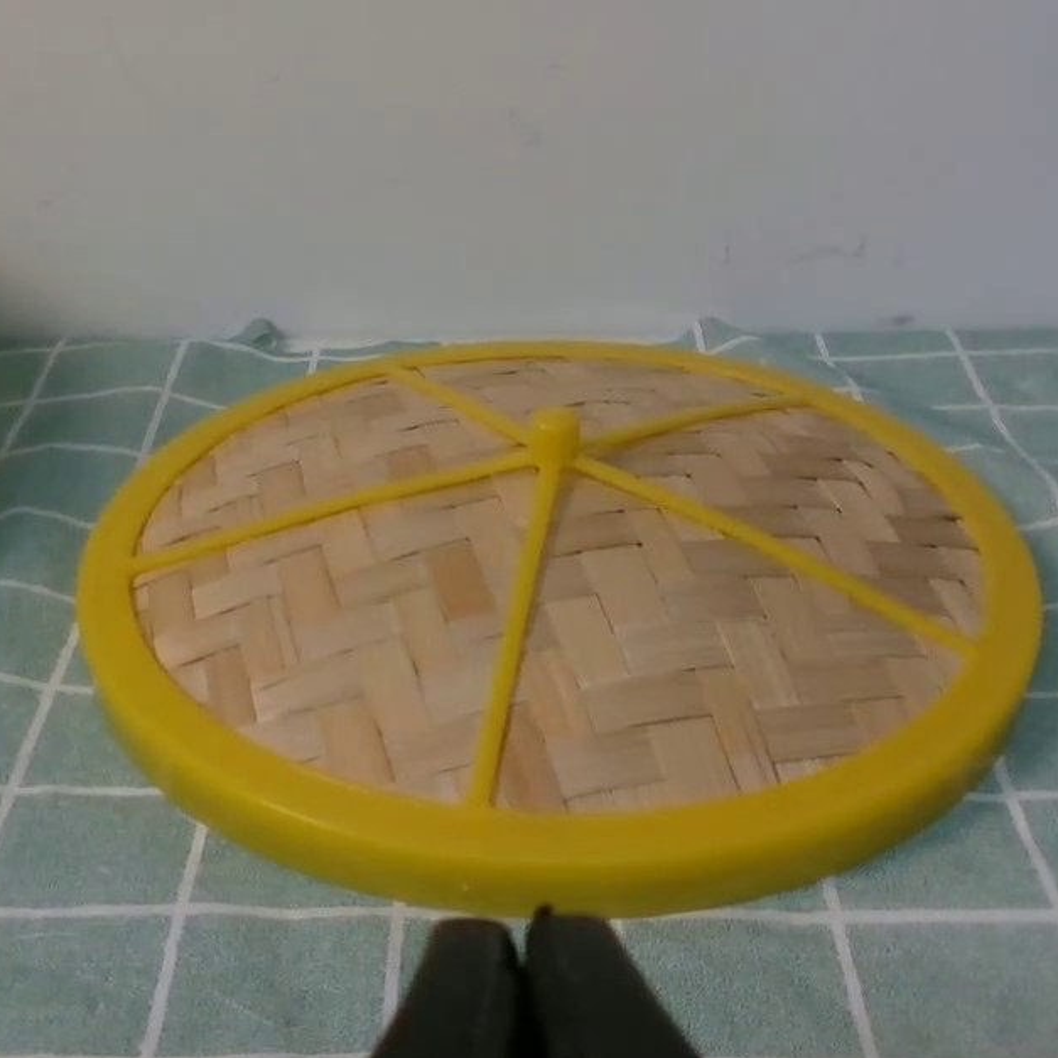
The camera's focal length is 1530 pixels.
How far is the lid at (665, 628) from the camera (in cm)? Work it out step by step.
True size ≈ 22.3 cm
Endpoints: (83, 628), (1036, 628)
Size in pixels = 1036 − 83 = 953 px
Depth = focal length × true size ÷ size in pixels = 1530 × 22.3 ÷ 953 = 35.8 cm
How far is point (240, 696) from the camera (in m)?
0.341
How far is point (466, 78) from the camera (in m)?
0.486
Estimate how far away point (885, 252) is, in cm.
52.0
